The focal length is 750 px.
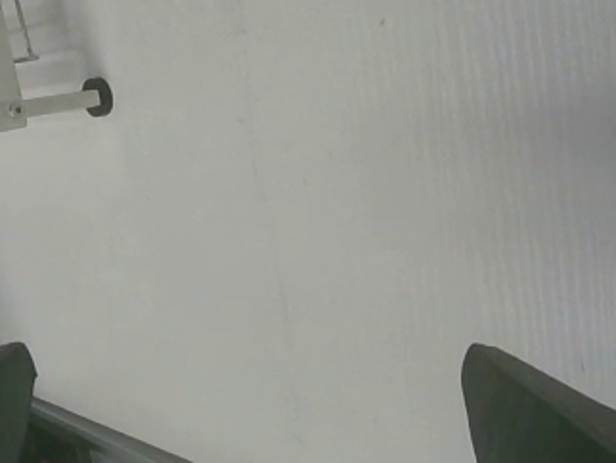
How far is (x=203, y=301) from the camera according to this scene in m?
0.442

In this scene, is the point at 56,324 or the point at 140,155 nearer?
the point at 140,155

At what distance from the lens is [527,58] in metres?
0.275

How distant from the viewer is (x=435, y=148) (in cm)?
31.0

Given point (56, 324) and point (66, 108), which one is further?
point (56, 324)

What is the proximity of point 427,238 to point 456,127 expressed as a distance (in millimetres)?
50

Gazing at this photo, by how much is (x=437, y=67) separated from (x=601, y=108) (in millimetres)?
65

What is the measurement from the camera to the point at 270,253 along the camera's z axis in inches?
15.42

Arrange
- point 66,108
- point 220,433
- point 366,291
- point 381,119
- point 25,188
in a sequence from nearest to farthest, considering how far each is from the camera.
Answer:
point 381,119, point 366,291, point 66,108, point 220,433, point 25,188

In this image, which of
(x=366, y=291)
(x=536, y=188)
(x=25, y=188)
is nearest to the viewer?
(x=536, y=188)

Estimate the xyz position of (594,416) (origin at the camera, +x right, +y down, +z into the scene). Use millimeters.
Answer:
(39, 26, 105)

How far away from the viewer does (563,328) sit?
0.961ft

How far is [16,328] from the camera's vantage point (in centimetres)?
64.3

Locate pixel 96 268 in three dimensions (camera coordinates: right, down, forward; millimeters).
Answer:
(-150, 26, 517)

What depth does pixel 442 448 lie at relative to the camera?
0.348 metres

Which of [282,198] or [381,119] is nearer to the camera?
[381,119]

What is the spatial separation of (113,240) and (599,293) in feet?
1.040

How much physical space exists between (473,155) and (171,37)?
186mm

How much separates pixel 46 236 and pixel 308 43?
0.307 metres

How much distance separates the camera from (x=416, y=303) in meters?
0.337

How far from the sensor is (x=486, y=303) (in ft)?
1.026

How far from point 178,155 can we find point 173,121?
0.76 inches

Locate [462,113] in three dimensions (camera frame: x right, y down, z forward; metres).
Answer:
(0.059, -0.045, 0.298)
